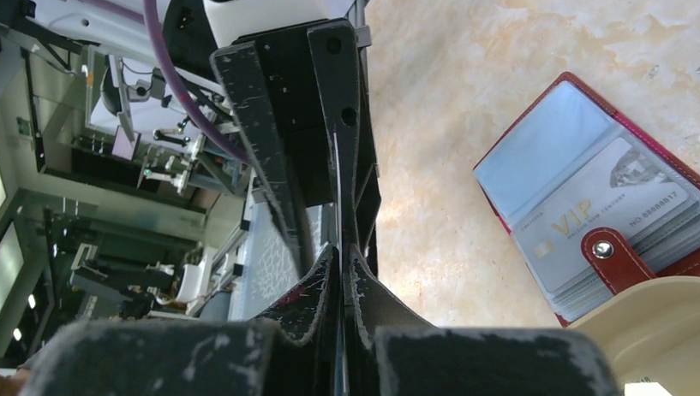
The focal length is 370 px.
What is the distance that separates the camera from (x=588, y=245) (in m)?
0.20

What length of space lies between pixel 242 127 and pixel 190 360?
0.509ft

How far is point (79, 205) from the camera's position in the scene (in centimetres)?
476.4

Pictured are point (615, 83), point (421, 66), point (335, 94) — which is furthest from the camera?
point (421, 66)

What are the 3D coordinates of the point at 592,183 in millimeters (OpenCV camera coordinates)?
(144, -9, 217)

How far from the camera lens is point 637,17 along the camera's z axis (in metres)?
0.24

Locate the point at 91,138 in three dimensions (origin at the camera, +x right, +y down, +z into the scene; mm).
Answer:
(-3160, -722, 4506)

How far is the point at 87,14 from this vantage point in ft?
0.97

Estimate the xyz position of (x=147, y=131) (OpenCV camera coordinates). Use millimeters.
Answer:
(-1823, -603, 3337)

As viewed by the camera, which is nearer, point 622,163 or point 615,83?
point 622,163

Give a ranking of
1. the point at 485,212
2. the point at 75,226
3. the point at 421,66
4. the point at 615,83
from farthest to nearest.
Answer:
the point at 75,226 > the point at 421,66 > the point at 485,212 > the point at 615,83

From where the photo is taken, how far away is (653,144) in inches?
8.15

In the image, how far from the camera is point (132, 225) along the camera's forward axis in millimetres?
5114

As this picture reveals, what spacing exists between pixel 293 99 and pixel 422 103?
0.929 feet

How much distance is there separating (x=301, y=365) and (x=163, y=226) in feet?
19.25

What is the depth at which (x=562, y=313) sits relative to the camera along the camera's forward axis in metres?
0.21

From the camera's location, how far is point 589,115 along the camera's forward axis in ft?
0.78

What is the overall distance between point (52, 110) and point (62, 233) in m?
1.54

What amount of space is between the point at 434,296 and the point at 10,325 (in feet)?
19.54

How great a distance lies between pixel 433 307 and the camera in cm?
32.5

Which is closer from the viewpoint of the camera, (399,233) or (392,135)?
(399,233)

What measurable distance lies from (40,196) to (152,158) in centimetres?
233.1
